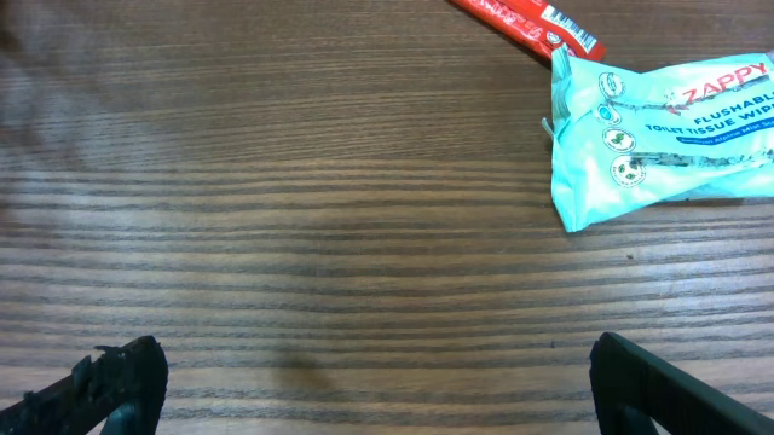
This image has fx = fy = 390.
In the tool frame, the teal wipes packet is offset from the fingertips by 12.3 centimetres right, 3.0 centimetres up and 10.2 centimetres forward.
